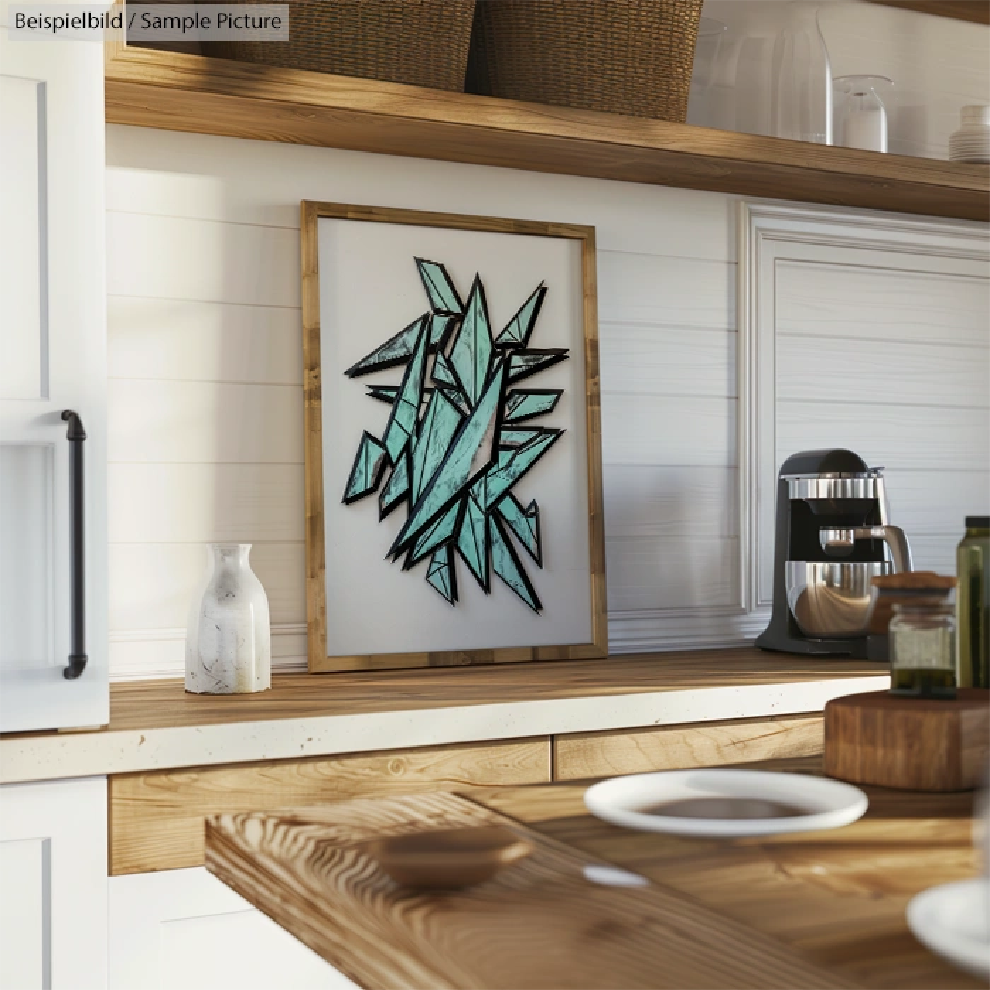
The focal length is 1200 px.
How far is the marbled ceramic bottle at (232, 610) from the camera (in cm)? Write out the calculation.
Edge pixels: (228, 544), (228, 694)
Physical size: about 22.5 cm
Size in the image = 694 - 544 = 150 px
Distance from the camera = focal length * physical size / size in the image = 1200 * 22.5 / 150 = 180.0 cm
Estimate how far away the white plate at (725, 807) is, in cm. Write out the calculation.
Edge pixels: (583, 802), (867, 802)
Physical size: about 19.3 cm
Size in the image = 867 - 583 = 284 px
Distance from the camera = focal length * physical size / size in the image = 1200 * 19.3 / 284 = 81.5 cm
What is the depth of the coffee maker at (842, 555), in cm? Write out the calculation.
Edge pixels: (833, 449), (833, 654)
Physical size: about 37.5 cm
Size in the image = 654 - 449 = 205 px
Distance from the camera = focal length * physical size / size in the image = 1200 * 37.5 / 205 = 219.5 cm
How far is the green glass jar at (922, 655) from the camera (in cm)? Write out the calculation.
Edge pixels: (922, 601), (922, 696)
Physical size: about 7.3 cm
Size in the image = 696 - 601 = 95 px
Distance from the camera = focal length * physical size / size in the image = 1200 * 7.3 / 95 = 92.2 cm
